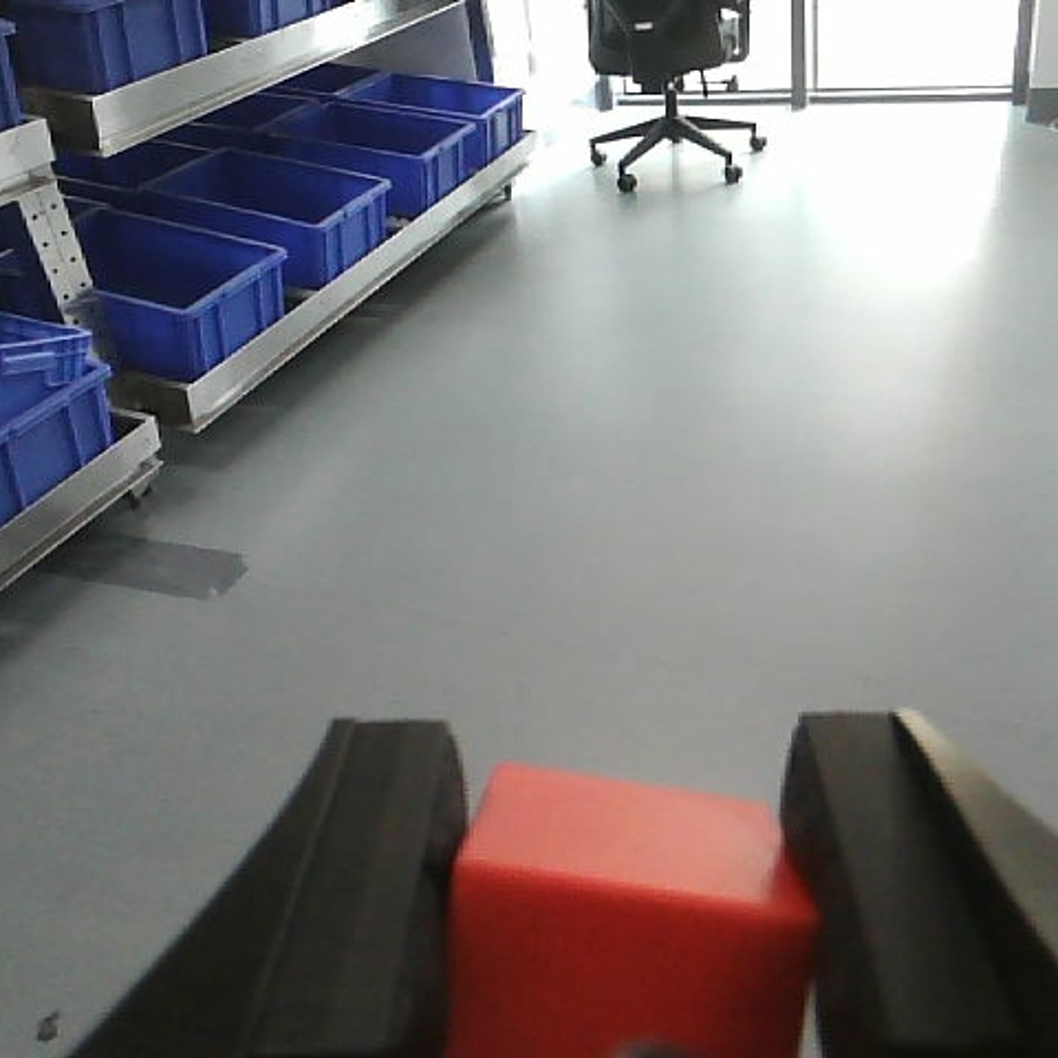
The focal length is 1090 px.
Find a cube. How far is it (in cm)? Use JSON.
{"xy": [629, 915], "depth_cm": 9.6}
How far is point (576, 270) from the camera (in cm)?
311.5
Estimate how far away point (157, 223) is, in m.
2.395
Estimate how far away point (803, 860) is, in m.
0.102
